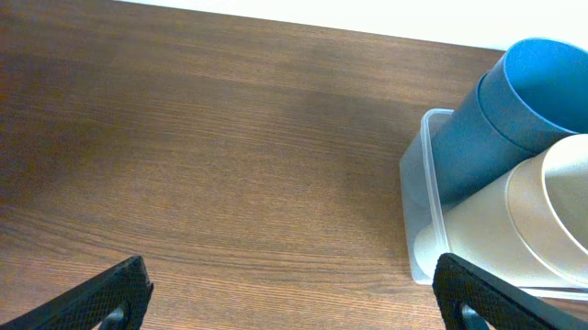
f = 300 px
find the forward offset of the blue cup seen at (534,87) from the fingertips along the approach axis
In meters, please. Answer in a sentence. To be level with the blue cup seen at (534,87), the gripper must still advance 0.190 meters.
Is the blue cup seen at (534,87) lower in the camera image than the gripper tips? No.
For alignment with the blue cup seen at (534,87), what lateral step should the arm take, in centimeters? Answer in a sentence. Centering the tool tip on the blue cup seen at (534,87) calls for a sideways translation of 20.8 centimeters right.
